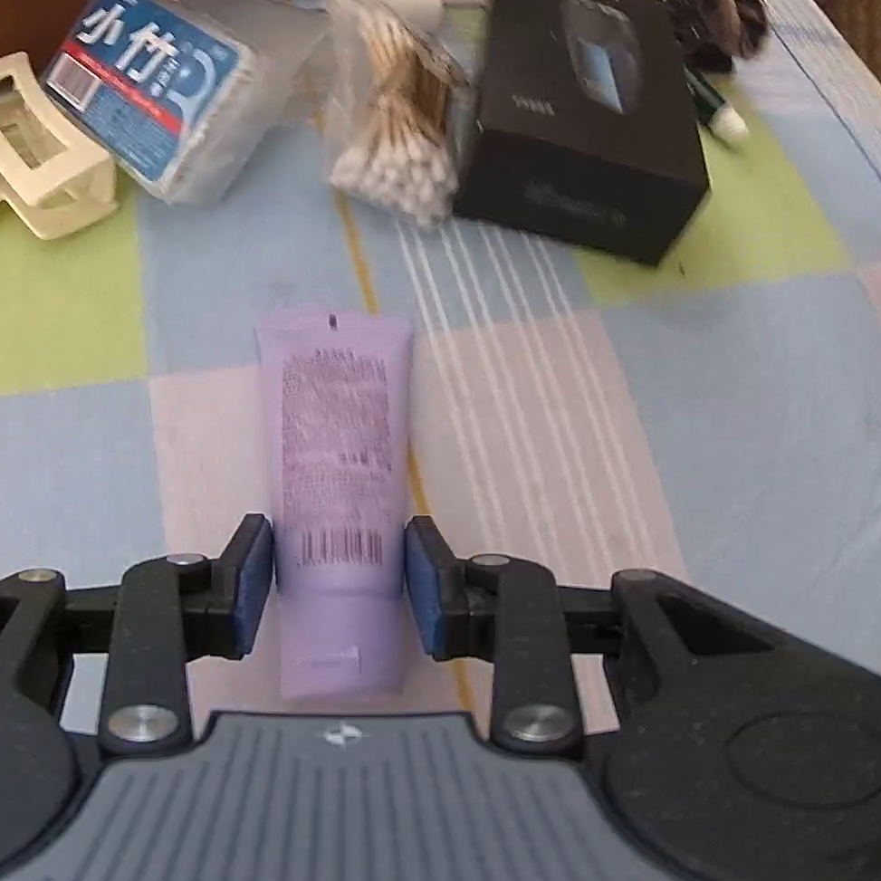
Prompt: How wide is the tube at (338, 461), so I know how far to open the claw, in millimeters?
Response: 32 mm

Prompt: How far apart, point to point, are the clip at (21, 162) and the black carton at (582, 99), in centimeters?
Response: 18.5 cm

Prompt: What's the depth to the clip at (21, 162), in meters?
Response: 0.196 m

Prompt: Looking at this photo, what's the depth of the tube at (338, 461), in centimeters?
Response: 15.1 cm

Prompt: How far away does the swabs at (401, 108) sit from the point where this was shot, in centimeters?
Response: 20.5 cm

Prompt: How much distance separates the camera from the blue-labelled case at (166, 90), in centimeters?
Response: 19.8 cm

